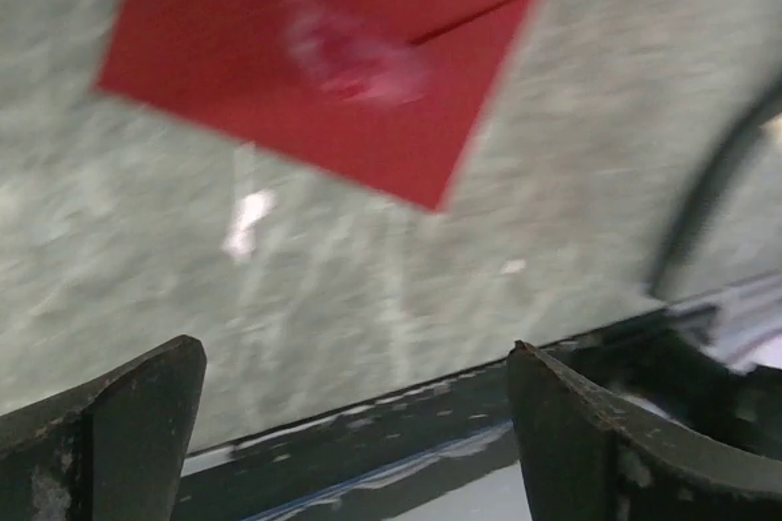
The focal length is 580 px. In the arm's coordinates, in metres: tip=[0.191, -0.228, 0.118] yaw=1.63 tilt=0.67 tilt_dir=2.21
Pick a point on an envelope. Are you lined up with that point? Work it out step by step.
Envelope: pixel (329, 57)
Going straight down, the gripper lands at: (207, 203)
Gap right in the picture ≈ 0.054 m
Gap up in the picture ≈ 0.052 m
Picture right, in the arm's axes = (cos(yaw), sin(yaw)) = (cos(1.63), sin(1.63)) = (-0.059, 0.998)
Picture up, in the arm's axes = (-sin(yaw), cos(yaw)) = (-0.998, -0.059)
Move = gap right × picture right + gap up × picture up = 0.054 × (-0.059, 0.998) + 0.052 × (-0.998, -0.059) = (-0.055, 0.051) m
New position = tip + move = (0.191, -0.228) + (-0.055, 0.051) = (0.136, -0.177) m
Distance to move = √((-0.055)² + 0.051²) = 0.075 m
Lined up (within 0.02 m)? 0.075 ≥ 0.02, so no
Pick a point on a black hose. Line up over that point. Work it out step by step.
Black hose: pixel (705, 199)
Going straight down, the gripper lands at: (207, 203)
Gap right in the picture ≈ 0.347 m
Gap up in the picture ≈ -0.065 m
Picture right, in the arm's axes = (cos(yaw), sin(yaw)) = (cos(1.63), sin(1.63)) = (-0.059, 0.998)
Picture up, in the arm's axes = (-sin(yaw), cos(yaw)) = (-0.998, -0.059)
Move = gap right × picture right + gap up × picture up = 0.347 × (-0.059, 0.998) + (-0.065) × (-0.998, -0.059) = (0.044, 0.350) m
New position = tip + move = (0.191, -0.228) + (0.044, 0.350) = (0.235, 0.122) m
Distance to move = √(0.044² + 0.350²) = 0.353 m
Lined up before the move (within 0.02 m)? 0.353 ≥ 0.02, so no
